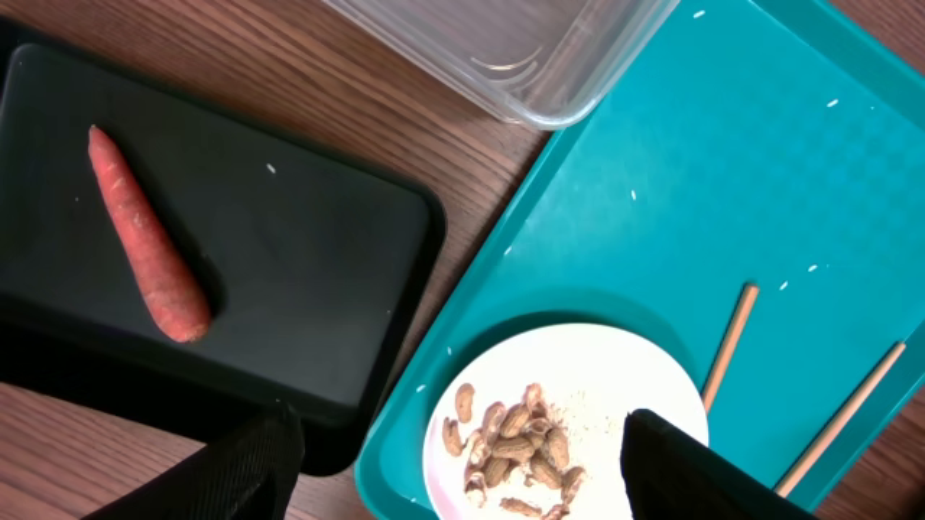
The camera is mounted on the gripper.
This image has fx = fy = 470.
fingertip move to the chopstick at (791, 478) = Right by 24 cm, down by 22 cm, forward by 16 cm
